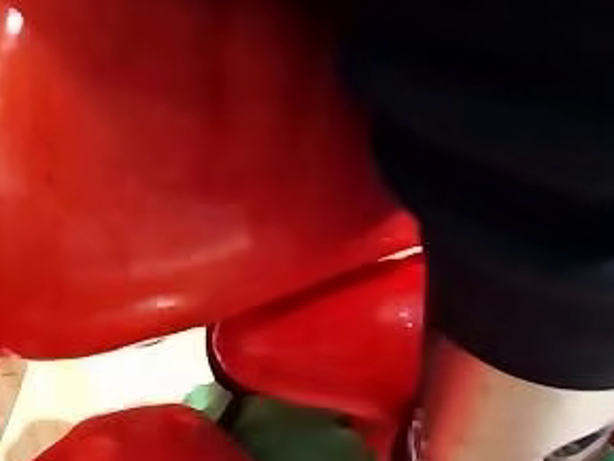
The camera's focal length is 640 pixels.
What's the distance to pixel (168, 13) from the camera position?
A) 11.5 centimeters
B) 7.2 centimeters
B

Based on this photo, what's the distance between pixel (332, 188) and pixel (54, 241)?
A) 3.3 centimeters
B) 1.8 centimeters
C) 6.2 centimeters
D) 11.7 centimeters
A

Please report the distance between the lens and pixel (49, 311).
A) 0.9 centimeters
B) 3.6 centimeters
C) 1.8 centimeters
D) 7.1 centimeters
D

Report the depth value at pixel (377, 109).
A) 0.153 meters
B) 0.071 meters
B

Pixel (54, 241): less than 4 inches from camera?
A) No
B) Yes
B

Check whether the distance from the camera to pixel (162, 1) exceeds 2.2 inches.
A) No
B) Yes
B

